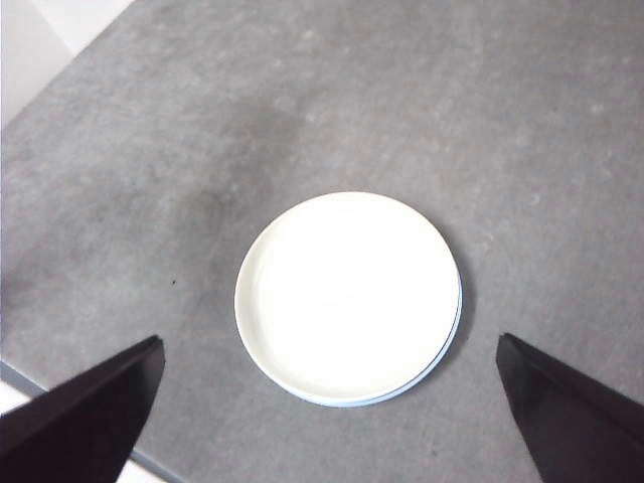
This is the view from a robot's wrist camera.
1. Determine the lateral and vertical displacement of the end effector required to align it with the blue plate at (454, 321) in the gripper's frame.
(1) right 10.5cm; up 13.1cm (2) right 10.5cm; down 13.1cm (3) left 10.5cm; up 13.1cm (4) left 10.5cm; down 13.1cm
2
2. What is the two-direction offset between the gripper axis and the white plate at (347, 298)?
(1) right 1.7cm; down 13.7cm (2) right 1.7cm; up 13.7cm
1
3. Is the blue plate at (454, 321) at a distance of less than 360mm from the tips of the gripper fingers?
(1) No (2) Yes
2
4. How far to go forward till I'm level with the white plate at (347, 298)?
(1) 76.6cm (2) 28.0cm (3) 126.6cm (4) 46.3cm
2
